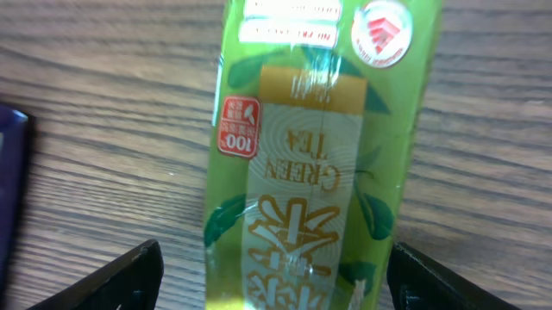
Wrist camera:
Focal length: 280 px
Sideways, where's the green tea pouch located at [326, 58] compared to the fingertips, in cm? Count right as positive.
+1.3
